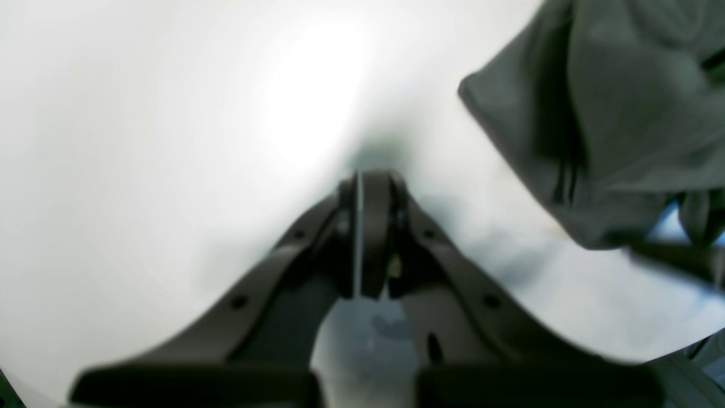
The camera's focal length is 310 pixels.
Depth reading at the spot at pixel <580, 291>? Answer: 0.184 metres
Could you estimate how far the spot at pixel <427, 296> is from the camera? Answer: 0.084 metres
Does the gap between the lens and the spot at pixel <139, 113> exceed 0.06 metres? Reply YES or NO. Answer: YES
